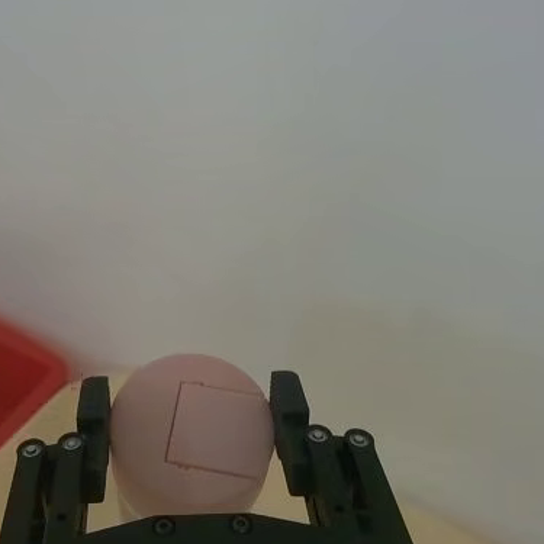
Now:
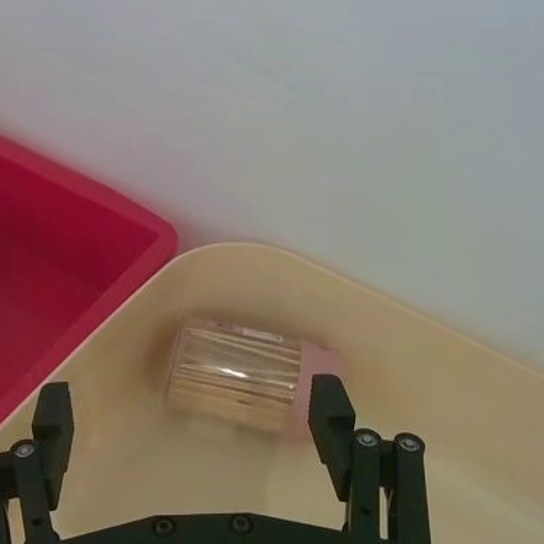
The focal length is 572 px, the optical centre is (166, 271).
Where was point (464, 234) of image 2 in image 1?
[276, 366]
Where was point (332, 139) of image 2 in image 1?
[178, 297]
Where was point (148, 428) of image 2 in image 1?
hidden
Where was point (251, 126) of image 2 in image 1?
[120, 285]
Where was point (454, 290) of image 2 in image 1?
hidden
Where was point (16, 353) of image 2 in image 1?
out of view
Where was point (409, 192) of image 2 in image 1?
[235, 335]
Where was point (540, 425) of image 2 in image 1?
hidden
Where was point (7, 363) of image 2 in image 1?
out of view
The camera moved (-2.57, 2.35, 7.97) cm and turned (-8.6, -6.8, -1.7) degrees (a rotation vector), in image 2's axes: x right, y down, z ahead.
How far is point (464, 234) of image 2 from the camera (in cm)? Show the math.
In image 1: (276, 366)
Lens distortion: small
With the camera's turn undone = (276, 366) rotated by (8.6, 6.8, 1.7) degrees = (345, 285)
Parallax in x = 345 - 464 = -119 px
Pixels from centre = 345 - 166 = 179 px
Depth = (focal length * move right - pixels from centre * move ahead) / parallax = (572 * (-2.57) - 179 * 7.97) / (-119) = (-1470.04 - 1426.63) / (-119) = -2896.67 / (-119) = 24.3 cm
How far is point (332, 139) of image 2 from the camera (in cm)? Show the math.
In image 1: (178, 297)
Lens distortion: small
With the camera's turn undone = (178, 297) rotated by (8.6, 6.8, 1.7) degrees = (247, 212)
Parallax in x = 247 - 332 = -85 px
Pixels from centre = 247 - 166 = 81 px
Depth = (focal length * move right - pixels from centre * move ahead) / parallax = (572 * (-2.57) - 81 * 7.97) / (-85) = (-1470.04 - 645.57) / (-85) = -2115.61 / (-85) = 24.9 cm
